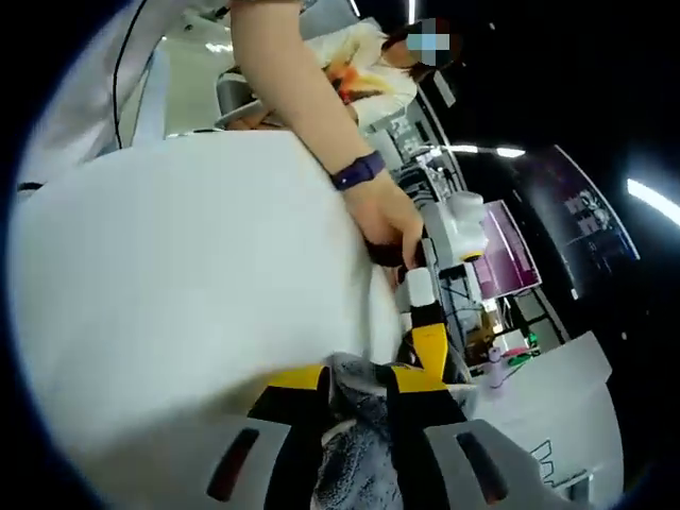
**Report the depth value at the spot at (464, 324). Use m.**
Its depth is about 2.283 meters.

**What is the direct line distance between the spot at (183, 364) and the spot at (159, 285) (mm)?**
Somewhere around 31 millimeters.

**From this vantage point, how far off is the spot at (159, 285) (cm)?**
6.0 centimeters or so.

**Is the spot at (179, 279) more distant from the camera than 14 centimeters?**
no

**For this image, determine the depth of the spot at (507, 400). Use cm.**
The depth is 176.0 centimeters.

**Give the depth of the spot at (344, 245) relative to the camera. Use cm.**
22.3 centimeters, roughly.

